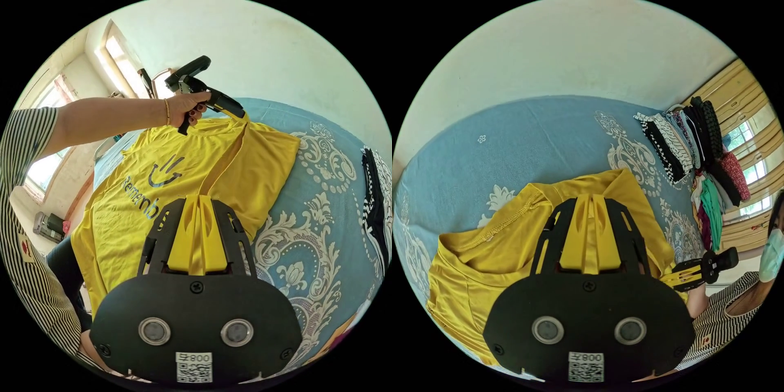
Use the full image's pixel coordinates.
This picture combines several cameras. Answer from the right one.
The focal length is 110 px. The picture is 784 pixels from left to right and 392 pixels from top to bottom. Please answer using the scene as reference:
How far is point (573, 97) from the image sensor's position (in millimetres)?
451

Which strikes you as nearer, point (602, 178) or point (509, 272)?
point (509, 272)

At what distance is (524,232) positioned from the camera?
0.244m

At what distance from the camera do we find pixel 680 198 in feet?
1.878

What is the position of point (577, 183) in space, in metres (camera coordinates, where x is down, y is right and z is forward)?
(-0.047, -0.032, 0.325)

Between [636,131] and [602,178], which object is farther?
[636,131]

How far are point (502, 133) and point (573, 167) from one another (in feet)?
0.909

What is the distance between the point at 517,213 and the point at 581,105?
0.548 metres

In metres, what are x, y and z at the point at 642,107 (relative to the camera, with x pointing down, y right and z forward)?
(-0.835, 0.482, 0.764)

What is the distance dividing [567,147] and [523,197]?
21.6 cm

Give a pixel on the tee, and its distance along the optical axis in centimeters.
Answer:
(494,254), 20.3 centimeters

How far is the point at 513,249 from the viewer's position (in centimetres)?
22.4

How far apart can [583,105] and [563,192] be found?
0.484 meters

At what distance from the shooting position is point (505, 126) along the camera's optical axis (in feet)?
0.935

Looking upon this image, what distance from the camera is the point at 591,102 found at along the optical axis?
19.51 inches

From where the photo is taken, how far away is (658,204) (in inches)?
18.28

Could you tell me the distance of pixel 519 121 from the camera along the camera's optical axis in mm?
308

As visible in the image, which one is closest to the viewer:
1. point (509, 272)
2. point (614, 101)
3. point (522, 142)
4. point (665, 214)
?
point (509, 272)
